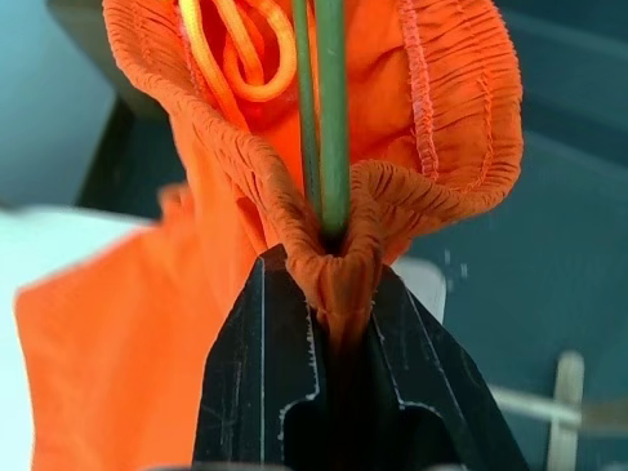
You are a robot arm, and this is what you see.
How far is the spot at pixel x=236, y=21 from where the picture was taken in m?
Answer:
The camera is 0.139 m from the spot at pixel x=236, y=21.
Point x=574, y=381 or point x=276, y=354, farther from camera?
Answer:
I think point x=574, y=381.
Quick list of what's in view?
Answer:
Orange garment, yellow-orange cord, green rods, black gripper fingers, white surface, dark floor
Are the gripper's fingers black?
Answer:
Yes, they're black.
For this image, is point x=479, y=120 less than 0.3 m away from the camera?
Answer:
Yep.
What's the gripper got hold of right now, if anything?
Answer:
It's pinching the elastic edge of a bright orange fabric item.
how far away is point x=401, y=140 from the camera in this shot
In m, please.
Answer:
Roughly 0.140 m.
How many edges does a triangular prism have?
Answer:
9 edges
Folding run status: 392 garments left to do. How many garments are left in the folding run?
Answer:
392 garments
